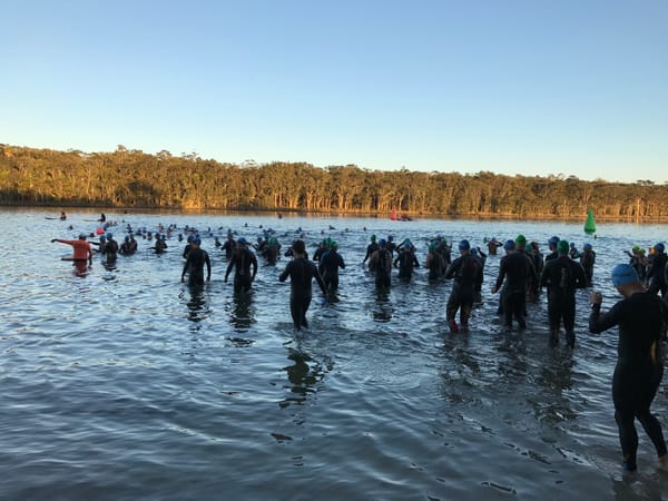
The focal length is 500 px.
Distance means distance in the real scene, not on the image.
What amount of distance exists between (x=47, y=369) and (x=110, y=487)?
411 cm

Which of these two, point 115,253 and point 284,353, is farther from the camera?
point 115,253

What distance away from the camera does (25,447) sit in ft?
17.3

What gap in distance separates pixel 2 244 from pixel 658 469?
105 feet

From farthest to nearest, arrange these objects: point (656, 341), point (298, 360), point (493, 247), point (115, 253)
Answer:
point (493, 247)
point (115, 253)
point (298, 360)
point (656, 341)

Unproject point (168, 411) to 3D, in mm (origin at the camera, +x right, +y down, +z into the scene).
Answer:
(-2091, 2035, 6281)

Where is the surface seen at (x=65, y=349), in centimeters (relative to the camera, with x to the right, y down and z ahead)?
(-483, 177, 893)

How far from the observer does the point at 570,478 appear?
4746 mm

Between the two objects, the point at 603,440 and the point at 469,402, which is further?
the point at 469,402

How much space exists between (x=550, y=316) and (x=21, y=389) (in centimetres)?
888

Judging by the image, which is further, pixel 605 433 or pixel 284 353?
pixel 284 353

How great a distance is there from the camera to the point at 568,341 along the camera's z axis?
9438mm

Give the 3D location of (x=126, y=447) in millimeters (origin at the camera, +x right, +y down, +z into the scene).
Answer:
(-2219, 2100, 5309)

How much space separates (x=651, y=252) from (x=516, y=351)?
8.18 meters

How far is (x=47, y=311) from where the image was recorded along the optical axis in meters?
11.9

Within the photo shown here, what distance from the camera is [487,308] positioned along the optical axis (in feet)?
44.2

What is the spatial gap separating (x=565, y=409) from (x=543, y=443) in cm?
123

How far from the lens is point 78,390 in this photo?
6984 millimetres

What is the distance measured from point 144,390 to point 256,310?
5.67 meters

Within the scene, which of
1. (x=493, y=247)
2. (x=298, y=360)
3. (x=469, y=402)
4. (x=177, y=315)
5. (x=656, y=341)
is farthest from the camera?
(x=493, y=247)

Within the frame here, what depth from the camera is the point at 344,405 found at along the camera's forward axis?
257 inches

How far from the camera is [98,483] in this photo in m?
4.59

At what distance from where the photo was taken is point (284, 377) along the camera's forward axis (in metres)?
7.55
